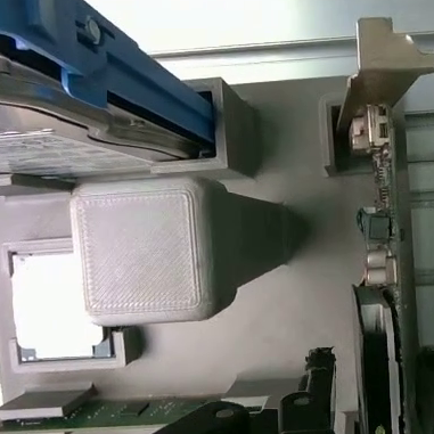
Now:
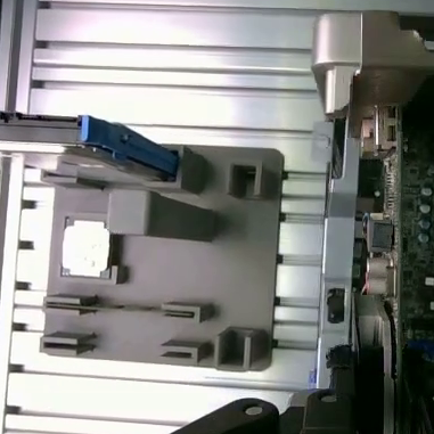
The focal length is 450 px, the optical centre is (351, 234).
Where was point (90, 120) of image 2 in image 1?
out of view
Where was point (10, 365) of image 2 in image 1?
out of view
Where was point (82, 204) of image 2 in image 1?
[39, 224]
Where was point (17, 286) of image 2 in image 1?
out of view
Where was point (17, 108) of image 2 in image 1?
out of view
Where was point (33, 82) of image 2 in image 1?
out of view
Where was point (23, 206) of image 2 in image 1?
out of view
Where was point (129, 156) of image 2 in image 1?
[112, 95]
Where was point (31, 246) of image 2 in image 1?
out of view
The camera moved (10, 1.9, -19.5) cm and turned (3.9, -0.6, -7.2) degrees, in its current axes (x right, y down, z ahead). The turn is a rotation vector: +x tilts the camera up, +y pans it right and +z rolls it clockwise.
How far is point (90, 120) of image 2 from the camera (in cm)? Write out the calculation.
Same point in image 1: out of view, so can't triangulate
Depth ≈ 26.5 cm
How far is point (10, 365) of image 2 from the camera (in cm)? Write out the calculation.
Same point in image 1: out of view, so can't triangulate
Depth ≈ 43.4 cm
